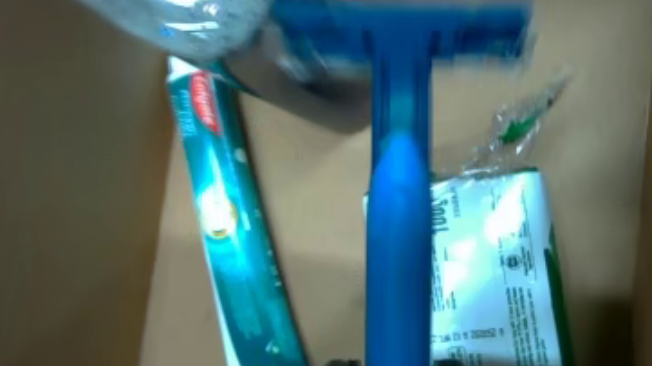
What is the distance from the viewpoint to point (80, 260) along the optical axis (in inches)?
8.28

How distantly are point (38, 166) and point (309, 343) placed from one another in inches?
4.28

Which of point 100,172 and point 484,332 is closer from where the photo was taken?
point 484,332

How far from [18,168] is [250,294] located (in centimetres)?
8.4

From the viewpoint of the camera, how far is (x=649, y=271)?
0.507 feet

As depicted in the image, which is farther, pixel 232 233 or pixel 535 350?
pixel 232 233

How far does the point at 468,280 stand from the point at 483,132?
0.191 feet

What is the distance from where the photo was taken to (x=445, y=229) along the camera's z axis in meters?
0.176

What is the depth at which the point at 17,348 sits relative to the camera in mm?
189

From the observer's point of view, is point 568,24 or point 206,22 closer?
point 206,22

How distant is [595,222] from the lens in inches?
7.38

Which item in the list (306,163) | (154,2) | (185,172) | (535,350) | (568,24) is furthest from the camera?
(185,172)

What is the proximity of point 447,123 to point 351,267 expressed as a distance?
0.063 m

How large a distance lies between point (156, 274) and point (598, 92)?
184mm

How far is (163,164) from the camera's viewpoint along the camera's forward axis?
0.248 metres

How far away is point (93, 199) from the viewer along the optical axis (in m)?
0.213

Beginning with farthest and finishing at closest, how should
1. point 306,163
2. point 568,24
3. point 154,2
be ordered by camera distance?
1. point 306,163
2. point 568,24
3. point 154,2

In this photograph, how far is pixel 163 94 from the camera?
24.3 cm

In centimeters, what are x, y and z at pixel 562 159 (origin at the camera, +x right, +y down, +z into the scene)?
(8.1, -0.8, 19.3)

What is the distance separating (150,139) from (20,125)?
61 millimetres

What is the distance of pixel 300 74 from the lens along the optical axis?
0.171m

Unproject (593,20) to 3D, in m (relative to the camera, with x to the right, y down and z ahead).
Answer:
(0.093, -0.057, 0.194)

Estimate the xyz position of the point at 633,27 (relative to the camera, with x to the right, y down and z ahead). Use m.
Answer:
(0.105, -0.053, 0.189)
